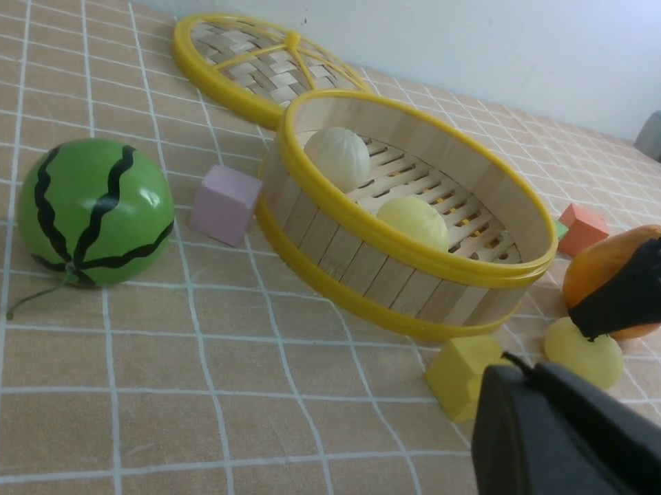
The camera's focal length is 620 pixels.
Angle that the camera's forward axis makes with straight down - 58 degrees
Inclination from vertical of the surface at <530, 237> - 12 degrees
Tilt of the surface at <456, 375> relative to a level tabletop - 90 degrees
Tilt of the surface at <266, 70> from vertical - 78 degrees
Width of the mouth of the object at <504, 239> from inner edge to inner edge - 21 centimeters
